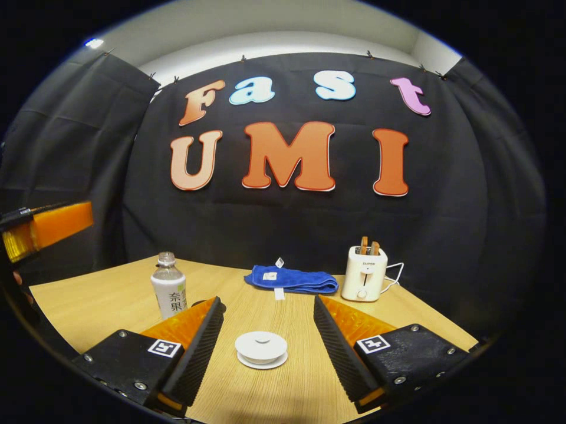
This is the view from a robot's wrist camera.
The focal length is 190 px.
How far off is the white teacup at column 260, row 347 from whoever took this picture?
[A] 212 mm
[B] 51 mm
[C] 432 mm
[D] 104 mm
A
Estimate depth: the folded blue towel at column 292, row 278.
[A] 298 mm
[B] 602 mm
B
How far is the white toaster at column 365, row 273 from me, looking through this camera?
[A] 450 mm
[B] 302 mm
A
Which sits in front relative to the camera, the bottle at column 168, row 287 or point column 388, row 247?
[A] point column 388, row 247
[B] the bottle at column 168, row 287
B
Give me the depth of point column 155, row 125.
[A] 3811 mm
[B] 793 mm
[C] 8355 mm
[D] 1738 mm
B
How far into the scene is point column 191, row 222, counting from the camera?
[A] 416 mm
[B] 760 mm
B
